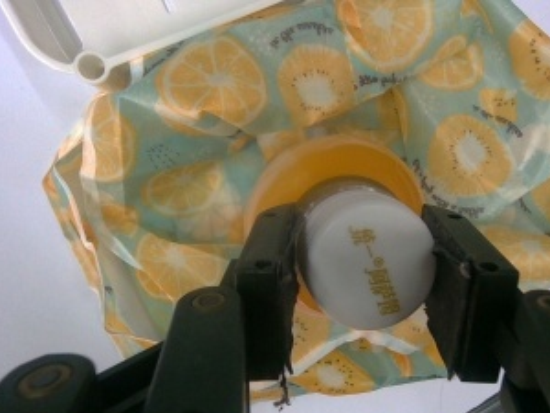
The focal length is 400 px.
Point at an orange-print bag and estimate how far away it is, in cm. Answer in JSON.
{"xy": [481, 138], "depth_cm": 22.0}
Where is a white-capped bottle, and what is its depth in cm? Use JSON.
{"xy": [369, 267], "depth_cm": 9.0}
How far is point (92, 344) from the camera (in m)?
0.25
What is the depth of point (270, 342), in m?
0.08
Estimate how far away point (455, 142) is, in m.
0.22
